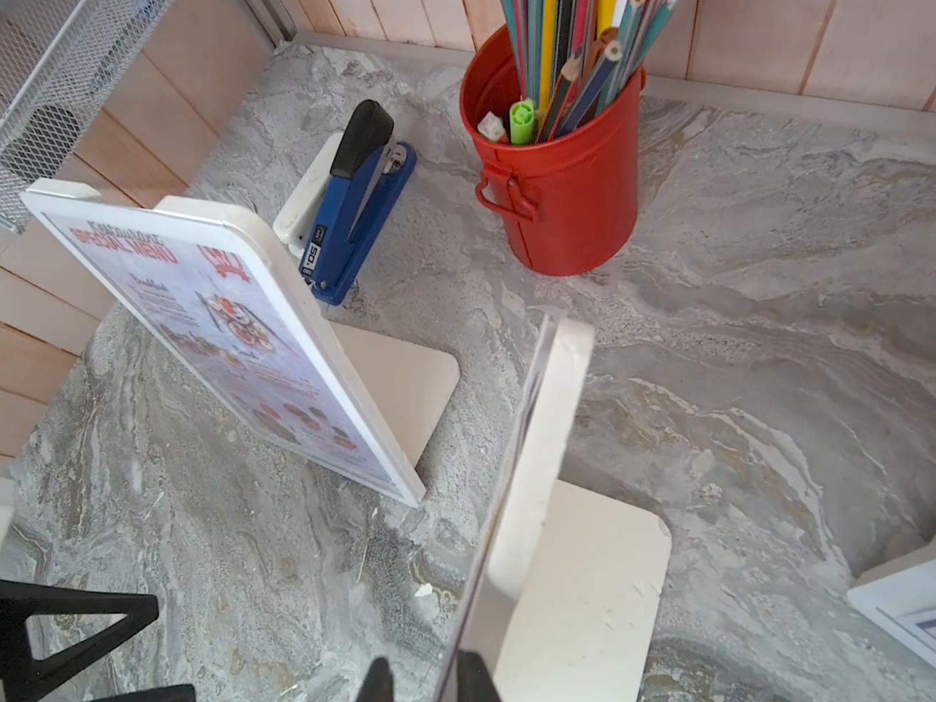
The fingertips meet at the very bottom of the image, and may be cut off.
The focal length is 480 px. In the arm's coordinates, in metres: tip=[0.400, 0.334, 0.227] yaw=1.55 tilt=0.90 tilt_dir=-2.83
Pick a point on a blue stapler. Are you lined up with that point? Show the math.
Blue stapler: pixel (335, 211)
Where the gripper would land, going straight down: (570, 637)
Gap right in the picture ≈ -0.152 m
Gap up in the picture ≈ 0.296 m
Picture right, in the arm's axes = (cos(yaw), sin(yaw)) = (cos(1.55), sin(1.55)) = (0.021, 1.000)
Picture up, in the arm's axes = (-sin(yaw), cos(yaw)) = (-1.000, 0.021)
Move = gap right × picture right + gap up × picture up = -0.152 × (0.021, 1.000) + 0.296 × (-1.000, 0.021) = (-0.299, -0.146) m
Goal = tip + move = (0.400, 0.334) + (-0.299, -0.146) = (0.101, 0.188) m
Length of the move = √((-0.299)² + (-0.146)²) = 0.333 m
Lined up (within 0.02 m)? 0.333 ≥ 0.02, so no
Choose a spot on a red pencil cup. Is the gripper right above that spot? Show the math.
Red pencil cup: pixel (564, 184)
Where the gripper would land, going straight down: (570, 637)
Gap right in the picture ≈ 0.029 m
Gap up in the picture ≈ 0.219 m
Picture right, in the arm's axes = (cos(yaw), sin(yaw)) = (cos(1.55), sin(1.55)) = (0.021, 1.000)
Picture up, in the arm's axes = (-sin(yaw), cos(yaw)) = (-1.000, 0.021)
Move = gap right × picture right + gap up × picture up = 0.029 × (0.021, 1.000) + 0.219 × (-1.000, 0.021) = (-0.218, 0.034) m
Goal = tip + move = (0.400, 0.334) + (-0.218, 0.034) = (0.182, 0.368) m
Length of the move = √((-0.218)² + 0.034²) = 0.221 m
Lined up (within 0.02 m)? 0.221 ≥ 0.02, so no
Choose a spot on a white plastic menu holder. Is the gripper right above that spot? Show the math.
White plastic menu holder: pixel (340, 393)
Where the gripper would land, going straight down: (570, 637)
Gap right in the picture ≈ -0.081 m
Gap up in the picture ≈ 0.102 m
Picture right, in the arm's axes = (cos(yaw), sin(yaw)) = (cos(1.55), sin(1.55)) = (0.021, 1.000)
Picture up, in the arm's axes = (-sin(yaw), cos(yaw)) = (-1.000, 0.021)
Move = gap right × picture right + gap up × picture up = -0.081 × (0.021, 1.000) + 0.102 × (-1.000, 0.021) = (-0.104, -0.079) m
Goal = tip + move = (0.400, 0.334) + (-0.104, -0.079) = (0.296, 0.255) m
Length of the move = √((-0.104)² + (-0.079)²) = 0.131 m
Lined up (within 0.02 m)? 0.131 ≥ 0.02, so no
